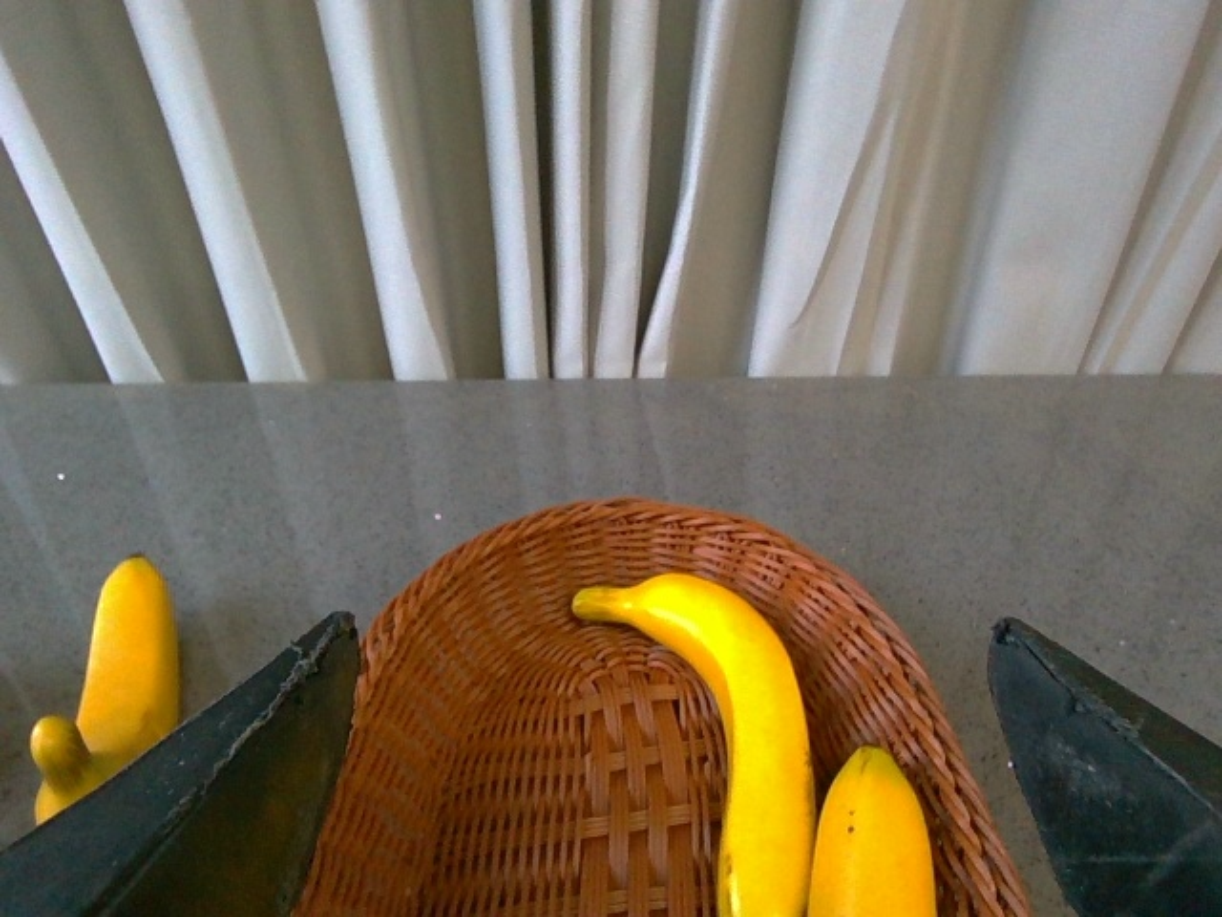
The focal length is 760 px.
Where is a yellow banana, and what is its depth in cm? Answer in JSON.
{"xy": [871, 870], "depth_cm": 22.9}
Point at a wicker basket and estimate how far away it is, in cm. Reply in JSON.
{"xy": [537, 763], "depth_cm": 32.4}
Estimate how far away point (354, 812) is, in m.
0.270
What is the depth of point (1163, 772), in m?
0.071
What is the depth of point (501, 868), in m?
0.287
